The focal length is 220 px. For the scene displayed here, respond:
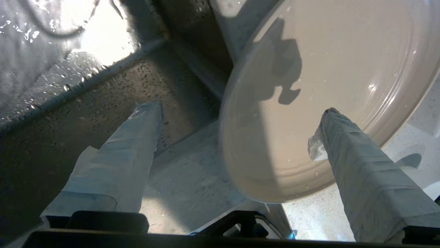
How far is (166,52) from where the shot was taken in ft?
1.10

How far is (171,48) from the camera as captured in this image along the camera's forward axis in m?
0.33
